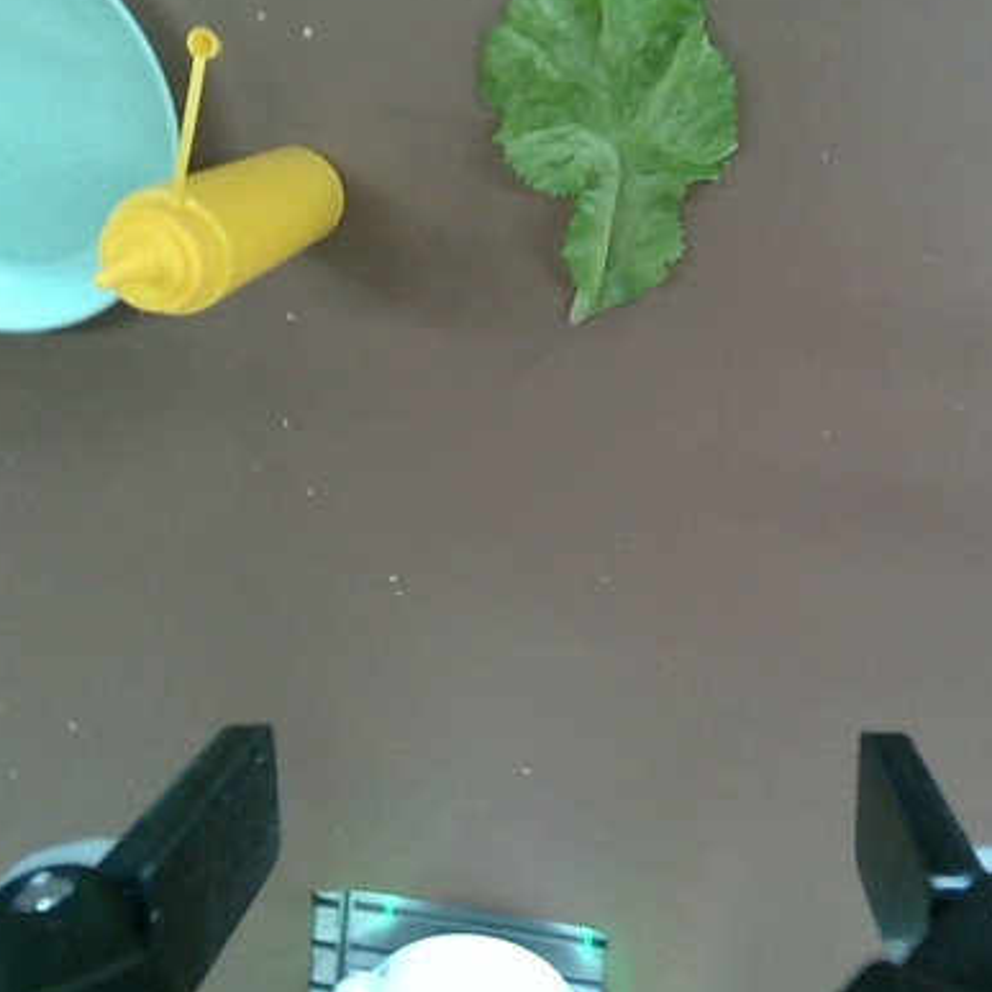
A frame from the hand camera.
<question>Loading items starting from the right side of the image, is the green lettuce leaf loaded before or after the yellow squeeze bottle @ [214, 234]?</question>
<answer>before</answer>
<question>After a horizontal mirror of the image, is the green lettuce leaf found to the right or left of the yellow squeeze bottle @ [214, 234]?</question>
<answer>left</answer>
